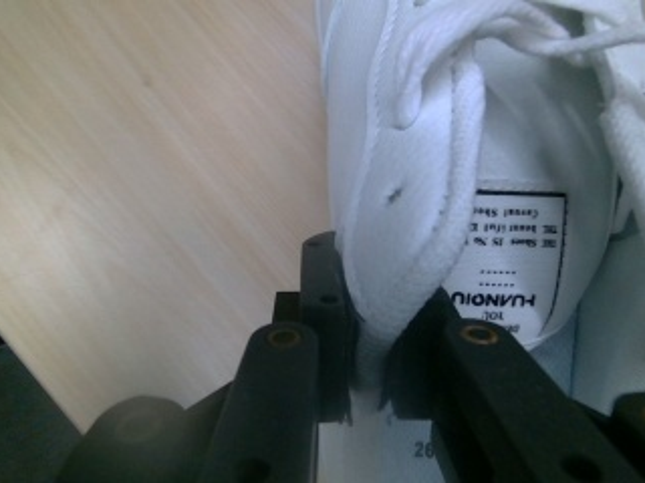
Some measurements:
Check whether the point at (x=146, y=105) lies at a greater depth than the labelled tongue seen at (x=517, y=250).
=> Yep.
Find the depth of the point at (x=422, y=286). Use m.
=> Estimated at 0.08 metres.
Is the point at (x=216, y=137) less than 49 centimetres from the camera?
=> Yep.
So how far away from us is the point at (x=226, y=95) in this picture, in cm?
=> Around 22 centimetres.
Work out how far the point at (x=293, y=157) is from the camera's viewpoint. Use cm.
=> 22 centimetres, roughly.
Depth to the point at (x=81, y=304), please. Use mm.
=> Roughly 231 millimetres from the viewpoint.
